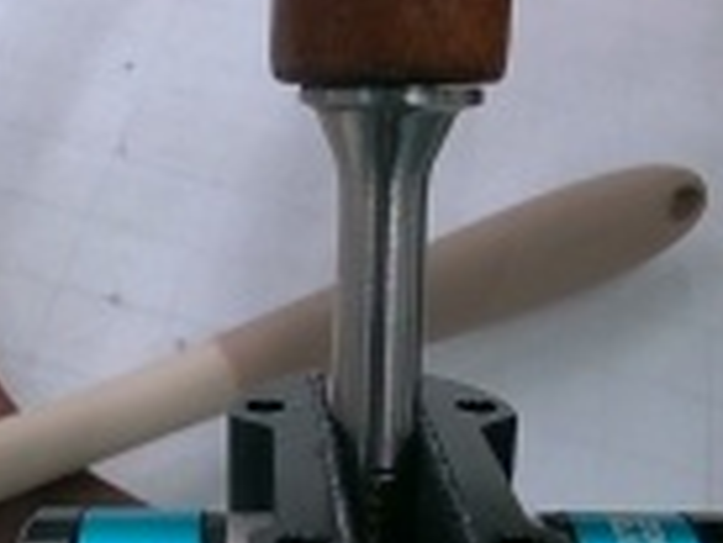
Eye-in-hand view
Q1. What is the depth value of the ladle at [393, 102] (mm)? Roughly is fine.
A1. About 100 mm from the camera.

Q2. Farther one, the surface at [113, 324] or the surface at [667, 18]?
A2. The surface at [667, 18], by depth.

Q3. Which is closer to the camera if you compare the surface at [92, 208] and the surface at [361, 482]?
A3. The surface at [361, 482] is in front.

